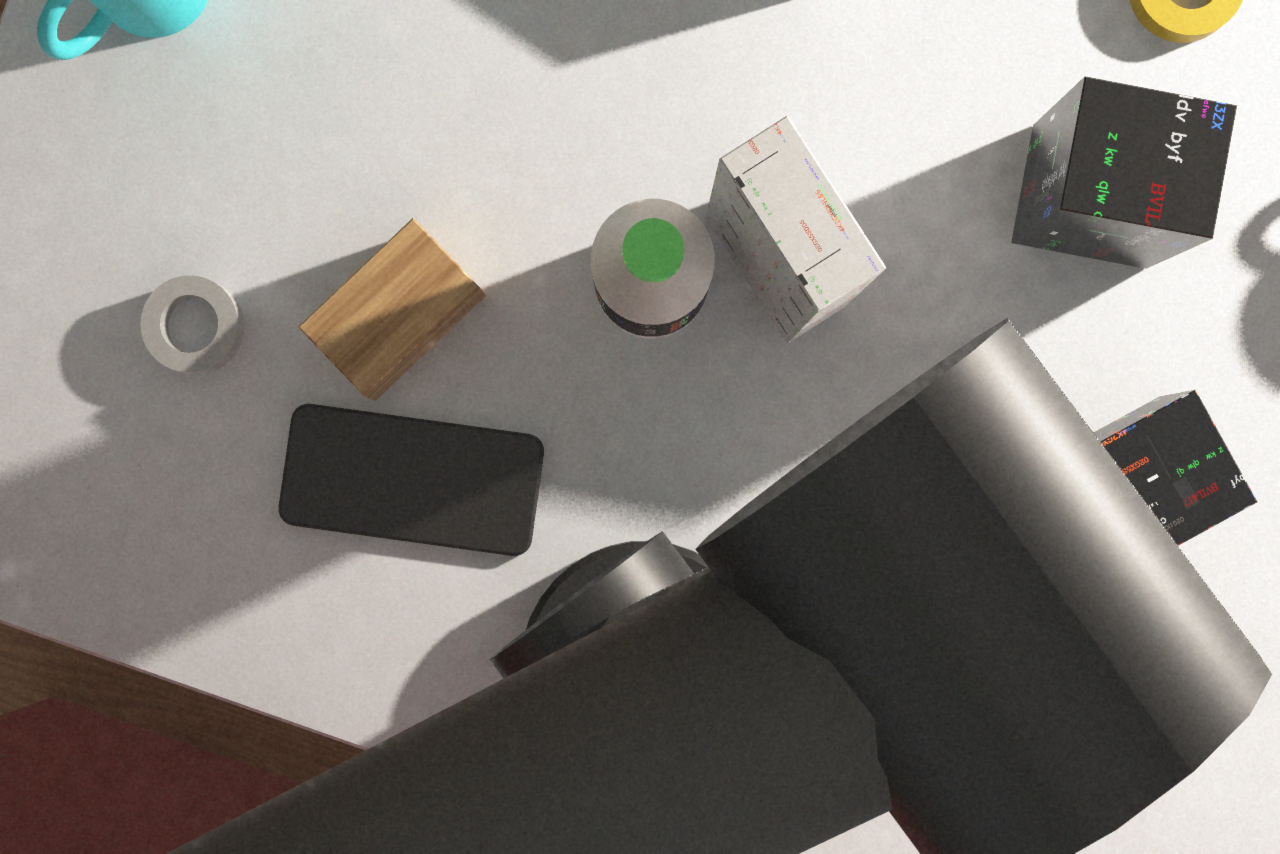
the box seen at (789, 230)/the block seen at (392, 310) closer to camera = The box.
point (389, 316) camera depth = 1069 millimetres.
depth of point (426, 533) = 1105 millimetres.
lens-to-point (773, 683) distance = 500 millimetres.
sensor-to-point (840, 422) distance = 1115 millimetres.
